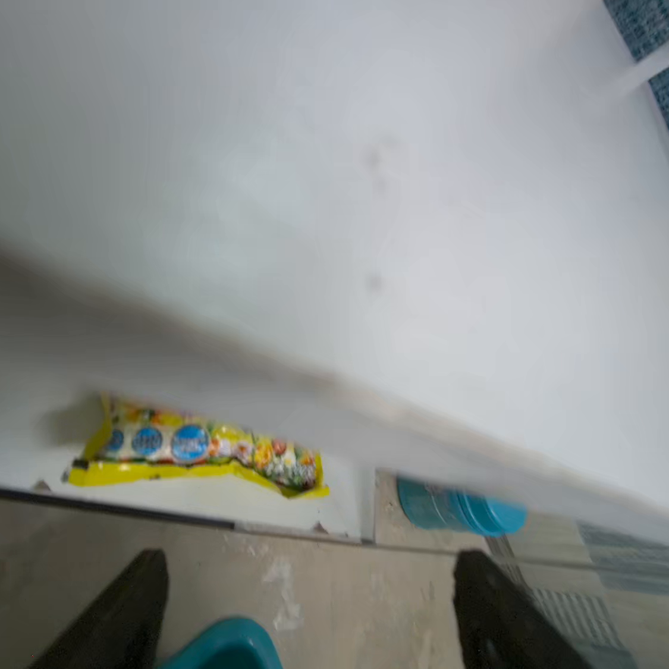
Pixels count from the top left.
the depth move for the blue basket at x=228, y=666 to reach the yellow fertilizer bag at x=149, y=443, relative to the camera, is closer
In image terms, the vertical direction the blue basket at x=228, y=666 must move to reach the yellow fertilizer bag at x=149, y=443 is up.
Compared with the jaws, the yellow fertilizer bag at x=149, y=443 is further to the left in the image.
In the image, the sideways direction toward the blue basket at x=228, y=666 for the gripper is left.
